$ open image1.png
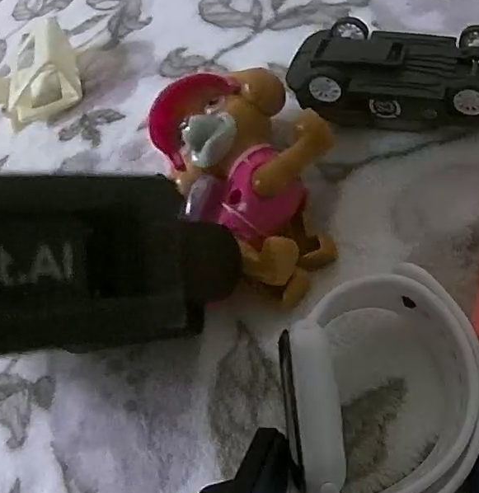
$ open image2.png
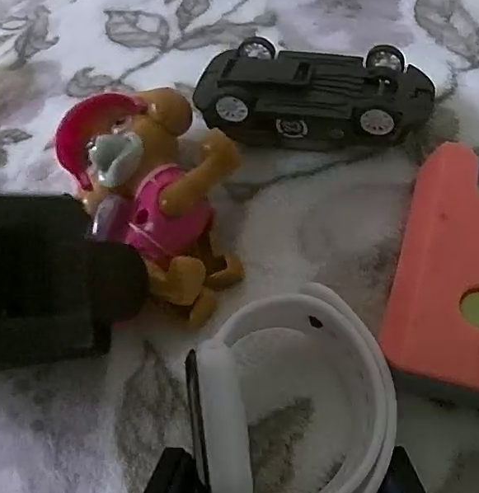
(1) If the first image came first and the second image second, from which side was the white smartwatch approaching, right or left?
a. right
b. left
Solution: a.
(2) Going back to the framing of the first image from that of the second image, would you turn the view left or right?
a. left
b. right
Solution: a.
